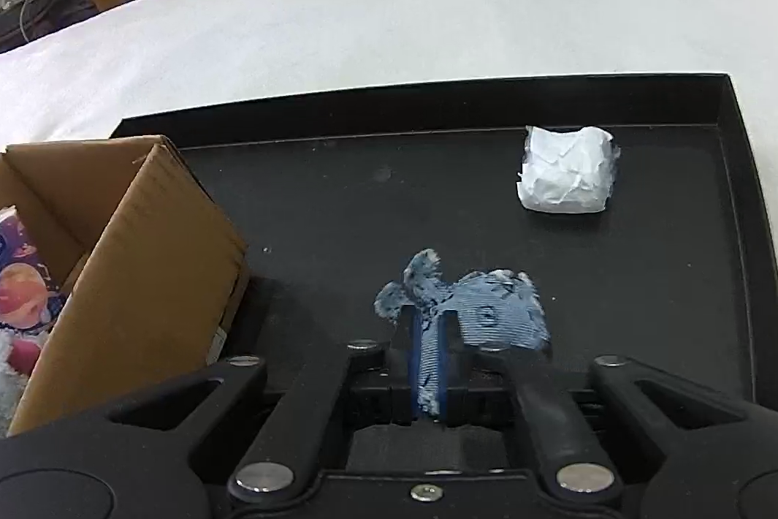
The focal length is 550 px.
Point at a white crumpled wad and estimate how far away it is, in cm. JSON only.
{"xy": [567, 179], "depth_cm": 24.1}
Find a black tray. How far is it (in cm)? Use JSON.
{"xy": [752, 234], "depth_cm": 20.7}
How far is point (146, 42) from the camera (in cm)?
57.5
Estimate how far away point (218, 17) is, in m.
0.56
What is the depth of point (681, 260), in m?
0.23
